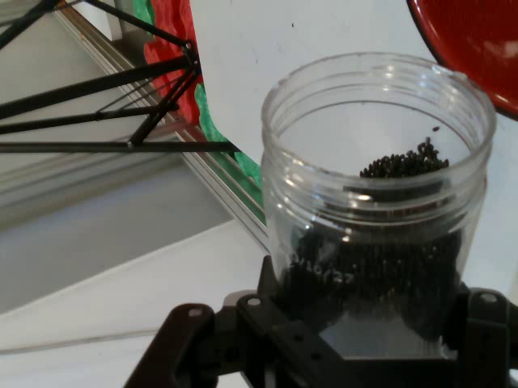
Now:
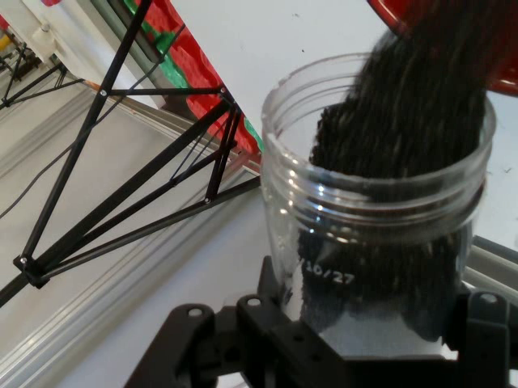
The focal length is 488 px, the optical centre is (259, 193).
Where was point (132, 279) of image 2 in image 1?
[11, 196]
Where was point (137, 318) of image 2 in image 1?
[0, 237]
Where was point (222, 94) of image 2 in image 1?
[186, 49]
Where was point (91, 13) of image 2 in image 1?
out of view
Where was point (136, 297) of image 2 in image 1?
[7, 216]
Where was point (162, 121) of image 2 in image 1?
[108, 57]
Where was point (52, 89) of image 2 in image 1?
out of view
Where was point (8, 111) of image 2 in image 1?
out of view
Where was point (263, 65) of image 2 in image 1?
[245, 30]
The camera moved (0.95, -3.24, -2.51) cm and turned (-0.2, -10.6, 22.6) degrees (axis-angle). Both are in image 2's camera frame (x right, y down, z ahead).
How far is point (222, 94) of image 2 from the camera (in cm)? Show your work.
In image 1: (186, 49)
Lens distortion: small
Without the rotation = (186, 49) rotated by (0.2, 10.6, -22.6) degrees = (226, 71)
Disparity in y = 71 - 94 = -23 px
Pixels from centre = 71 - 193 = -122 px
Depth = (focal length * move down - pixels from centre * move ahead) / disparity = (488 * (-3.24) - (-122) * (-2.51)) / (-23) = (-1581.12 - 306.22) / (-23) = -1887.34 / (-23) = 82.1 cm
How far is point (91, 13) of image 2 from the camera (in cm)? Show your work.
In image 1: out of view, so can't triangulate
Depth ~ 111.1 cm
